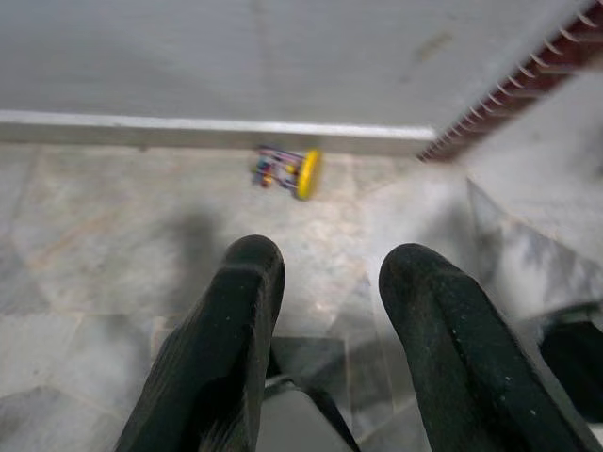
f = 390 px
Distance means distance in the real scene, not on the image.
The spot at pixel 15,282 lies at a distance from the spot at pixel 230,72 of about 51.0cm.
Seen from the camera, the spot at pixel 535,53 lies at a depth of 40.0cm.
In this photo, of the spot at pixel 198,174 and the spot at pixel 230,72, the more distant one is the spot at pixel 198,174.
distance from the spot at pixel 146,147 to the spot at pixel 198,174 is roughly 10.5cm
